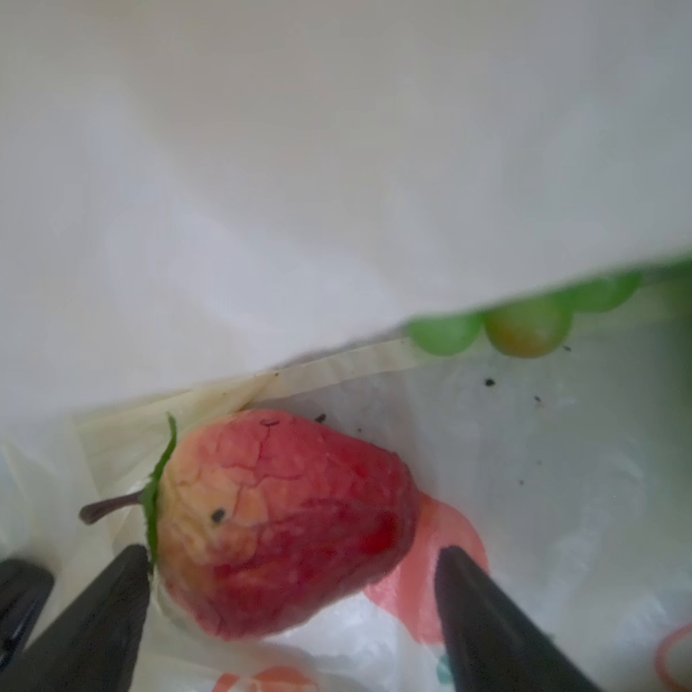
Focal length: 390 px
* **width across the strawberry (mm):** 61
